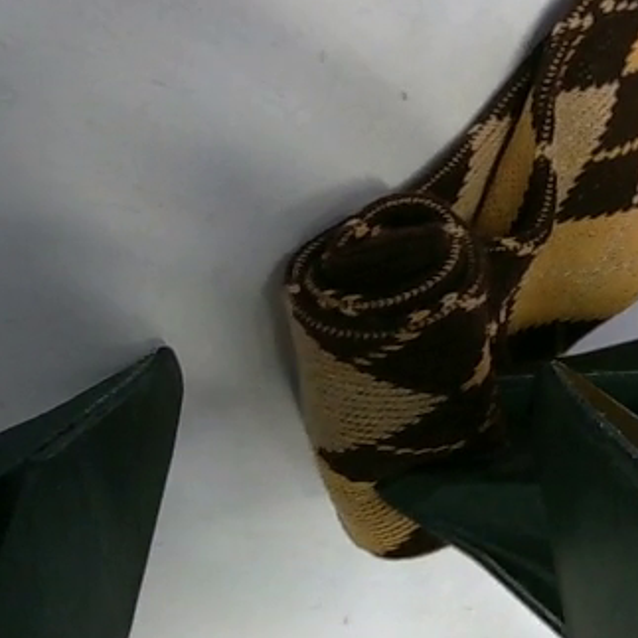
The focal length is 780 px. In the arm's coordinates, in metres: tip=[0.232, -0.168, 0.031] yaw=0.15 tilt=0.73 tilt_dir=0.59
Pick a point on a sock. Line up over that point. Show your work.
Sock: pixel (548, 222)
Spot straight below the gripper: (326, 350)
Offset right in the picture: about 0.058 m
Offset up in the picture: about 0.013 m
Picture right, in the arm's axes = (cos(yaw), sin(yaw)) = (cos(0.15), sin(0.15)) = (0.989, 0.149)
Picture up, in the arm's axes = (-sin(yaw), cos(yaw)) = (-0.149, 0.989)
Move = offset right * picture right + offset up * picture up = 0.058 * (0.989, 0.149) + 0.013 * (-0.149, 0.989) = (0.055, 0.021) m
New position = tip + move = (0.232, -0.168) + (0.055, 0.021) = (0.287, -0.147) m
Length of the move = sqrt(0.055^2 + 0.021^2) = 0.059 m
Lined up before moving (within 0.02 m)? 0.059 >= 0.02, so no
